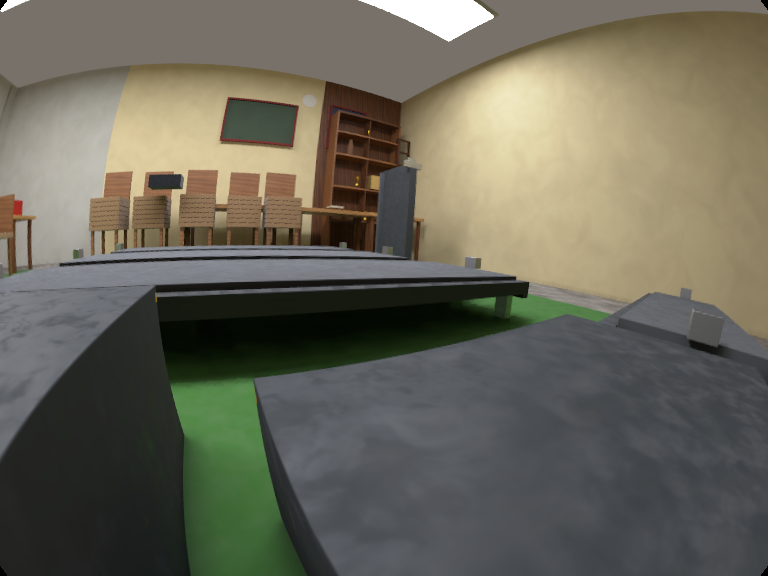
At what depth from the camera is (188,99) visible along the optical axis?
304.9 cm

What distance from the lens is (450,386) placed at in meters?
0.232

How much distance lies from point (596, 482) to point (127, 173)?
14.494 ft

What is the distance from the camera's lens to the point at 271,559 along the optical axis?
0.189 metres

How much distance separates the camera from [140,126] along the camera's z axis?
2737 millimetres

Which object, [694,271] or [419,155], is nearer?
[694,271]

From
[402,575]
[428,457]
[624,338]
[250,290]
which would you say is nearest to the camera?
[402,575]

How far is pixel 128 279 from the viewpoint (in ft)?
1.877

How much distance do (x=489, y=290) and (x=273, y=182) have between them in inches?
134.01

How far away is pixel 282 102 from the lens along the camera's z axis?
3.876 m

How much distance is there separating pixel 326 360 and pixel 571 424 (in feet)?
2.126

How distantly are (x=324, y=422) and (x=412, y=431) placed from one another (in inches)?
2.29

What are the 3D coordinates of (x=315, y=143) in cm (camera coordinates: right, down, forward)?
(-116.6, -246.0, 434.6)

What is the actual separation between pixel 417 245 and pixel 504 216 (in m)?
1.618

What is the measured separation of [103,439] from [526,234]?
3.581 metres

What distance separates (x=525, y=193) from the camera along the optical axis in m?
3.016

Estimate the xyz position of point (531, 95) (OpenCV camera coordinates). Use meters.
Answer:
(1.852, -2.417, 2.683)

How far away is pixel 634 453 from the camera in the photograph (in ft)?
0.383

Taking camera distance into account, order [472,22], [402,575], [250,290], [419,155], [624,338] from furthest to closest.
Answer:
[419,155]
[472,22]
[250,290]
[624,338]
[402,575]

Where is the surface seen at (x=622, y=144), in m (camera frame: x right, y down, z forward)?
(2.382, -1.433, 1.889)

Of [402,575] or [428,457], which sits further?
[428,457]

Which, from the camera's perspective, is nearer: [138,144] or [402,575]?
[402,575]

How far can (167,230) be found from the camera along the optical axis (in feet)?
9.639
